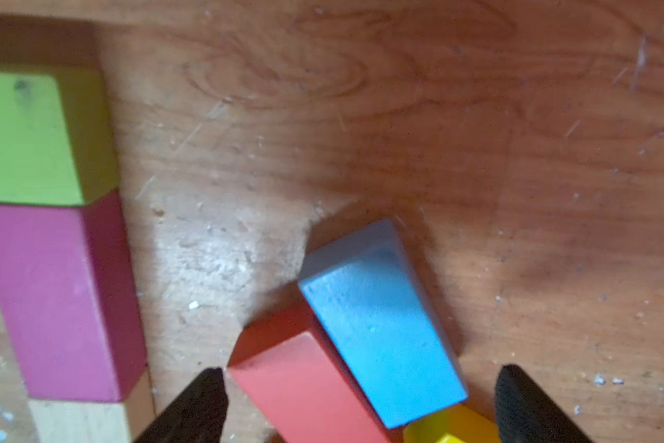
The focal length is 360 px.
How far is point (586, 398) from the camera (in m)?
0.131
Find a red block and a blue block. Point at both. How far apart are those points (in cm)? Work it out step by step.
Red block: pixel (286, 367), depth: about 10.6 cm
Blue block: pixel (360, 287), depth: about 9.8 cm
Difference in the image plane: about 3.3 cm
Depth difference = 10.6 - 9.8 = 0.8 cm
Total distance = sqrt(difference in the image plane^2 + depth difference^2) = sqrt(3.3^2 + 0.8^2) = 3.4 cm
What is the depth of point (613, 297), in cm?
11.7
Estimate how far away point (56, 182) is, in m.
0.087
